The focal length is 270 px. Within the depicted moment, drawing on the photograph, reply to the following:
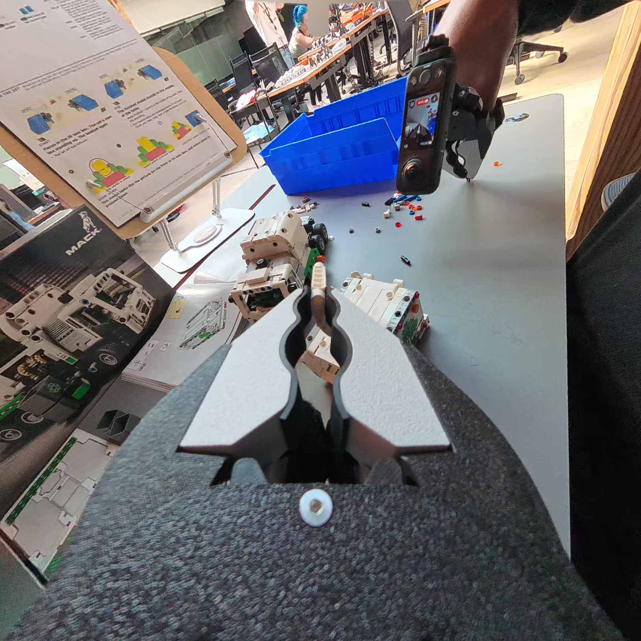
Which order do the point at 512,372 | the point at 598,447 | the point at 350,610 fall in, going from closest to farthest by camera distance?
the point at 350,610
the point at 598,447
the point at 512,372

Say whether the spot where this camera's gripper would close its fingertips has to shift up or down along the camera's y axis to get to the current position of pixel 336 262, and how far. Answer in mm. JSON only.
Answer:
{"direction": "up", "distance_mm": 72}

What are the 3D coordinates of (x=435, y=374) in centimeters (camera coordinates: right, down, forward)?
(3.6, 1.7, 8.4)

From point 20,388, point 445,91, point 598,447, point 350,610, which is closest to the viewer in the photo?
point 350,610

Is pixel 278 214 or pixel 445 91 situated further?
pixel 278 214

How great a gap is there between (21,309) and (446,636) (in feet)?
1.549

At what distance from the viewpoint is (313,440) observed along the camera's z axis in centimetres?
22.4

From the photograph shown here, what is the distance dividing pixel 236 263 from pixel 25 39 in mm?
460

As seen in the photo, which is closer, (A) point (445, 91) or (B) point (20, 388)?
(A) point (445, 91)

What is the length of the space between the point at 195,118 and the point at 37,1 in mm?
264

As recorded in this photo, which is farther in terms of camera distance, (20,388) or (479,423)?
(20,388)

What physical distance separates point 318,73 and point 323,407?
3866 mm

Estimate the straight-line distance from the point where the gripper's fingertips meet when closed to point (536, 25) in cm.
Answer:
36.1

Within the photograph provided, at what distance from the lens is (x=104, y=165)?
17.66 inches

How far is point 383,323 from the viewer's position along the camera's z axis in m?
0.219

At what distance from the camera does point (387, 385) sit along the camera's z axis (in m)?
0.080

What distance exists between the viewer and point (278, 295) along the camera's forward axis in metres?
0.309

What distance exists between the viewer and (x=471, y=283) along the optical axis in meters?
0.288

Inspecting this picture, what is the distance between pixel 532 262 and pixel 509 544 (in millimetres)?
312

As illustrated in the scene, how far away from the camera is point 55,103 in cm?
42.6

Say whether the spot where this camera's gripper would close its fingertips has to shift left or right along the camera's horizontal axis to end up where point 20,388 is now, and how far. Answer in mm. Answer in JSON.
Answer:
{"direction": "left", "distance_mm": 359}

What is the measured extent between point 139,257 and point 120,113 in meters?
0.267

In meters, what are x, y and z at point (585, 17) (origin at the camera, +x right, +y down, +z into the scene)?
(0.257, -0.293, 0.260)

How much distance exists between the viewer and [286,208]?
589 mm

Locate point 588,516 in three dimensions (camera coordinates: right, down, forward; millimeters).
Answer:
(163, 119, 164)

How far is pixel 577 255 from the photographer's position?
0.271 meters

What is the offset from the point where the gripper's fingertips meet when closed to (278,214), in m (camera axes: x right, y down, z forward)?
(-0.053, -0.119, 0.188)
